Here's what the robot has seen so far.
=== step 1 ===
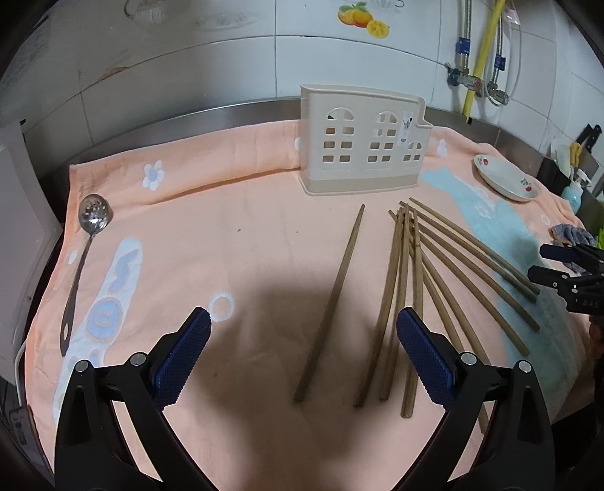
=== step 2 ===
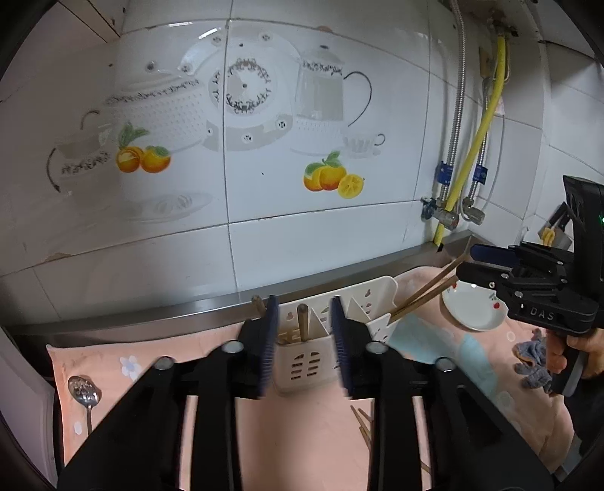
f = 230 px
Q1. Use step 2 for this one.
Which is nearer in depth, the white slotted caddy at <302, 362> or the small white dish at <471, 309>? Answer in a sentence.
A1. The white slotted caddy is in front.

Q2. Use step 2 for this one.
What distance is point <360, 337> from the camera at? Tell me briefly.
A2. Roughly 8.9 centimeters.

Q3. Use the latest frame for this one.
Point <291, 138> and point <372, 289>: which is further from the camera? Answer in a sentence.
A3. My answer is point <372, 289>.

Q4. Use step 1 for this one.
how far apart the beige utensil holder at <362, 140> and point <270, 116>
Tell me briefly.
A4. Best guess: 14.3 centimeters.

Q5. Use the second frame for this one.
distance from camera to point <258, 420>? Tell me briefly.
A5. Roughly 25.1 centimeters.

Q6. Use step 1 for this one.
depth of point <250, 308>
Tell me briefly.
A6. Around 18.7 centimeters.

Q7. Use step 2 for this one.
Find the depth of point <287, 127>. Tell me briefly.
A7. Somewhere near 24.6 centimeters.

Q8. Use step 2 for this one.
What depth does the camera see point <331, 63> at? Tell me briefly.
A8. About 22.2 centimeters from the camera.

